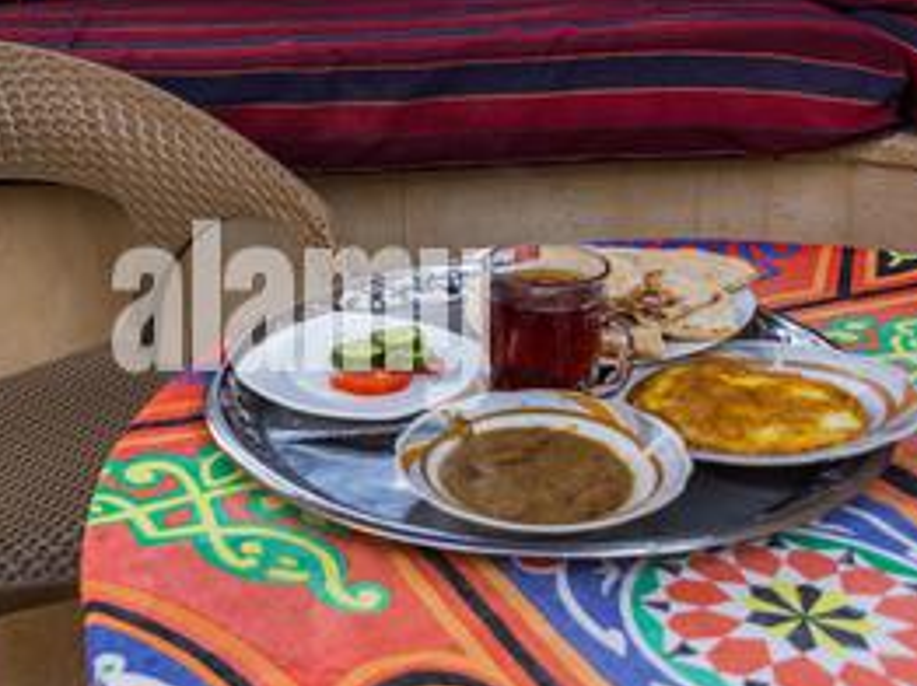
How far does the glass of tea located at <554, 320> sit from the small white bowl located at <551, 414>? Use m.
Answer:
0.06
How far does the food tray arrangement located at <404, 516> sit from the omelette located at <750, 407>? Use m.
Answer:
0.24
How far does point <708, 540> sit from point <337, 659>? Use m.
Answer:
0.21
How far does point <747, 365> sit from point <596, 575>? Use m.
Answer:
0.25
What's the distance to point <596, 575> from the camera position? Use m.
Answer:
1.17
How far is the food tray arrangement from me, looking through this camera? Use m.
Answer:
1.21
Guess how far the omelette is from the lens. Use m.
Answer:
1.30
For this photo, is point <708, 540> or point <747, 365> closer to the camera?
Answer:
point <708, 540>
